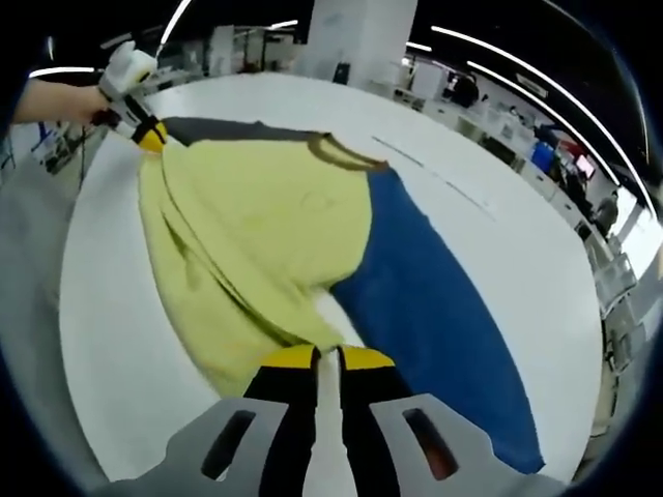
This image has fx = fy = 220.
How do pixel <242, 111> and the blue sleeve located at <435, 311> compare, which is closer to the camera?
Looking at pixel <242, 111> and the blue sleeve located at <435, 311>, the camera sits closer to the blue sleeve located at <435, 311>.
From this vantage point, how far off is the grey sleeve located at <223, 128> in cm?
In this image, the depth of the grey sleeve located at <223, 128> is roughly 34 cm.
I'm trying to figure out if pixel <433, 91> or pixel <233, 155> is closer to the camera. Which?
In the comparison between pixel <433, 91> and pixel <233, 155>, the closer to the camera is pixel <233, 155>.
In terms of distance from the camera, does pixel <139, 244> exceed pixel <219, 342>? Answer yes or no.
Yes.
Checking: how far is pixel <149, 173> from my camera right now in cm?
The distance from the camera to pixel <149, 173> is 22 cm.
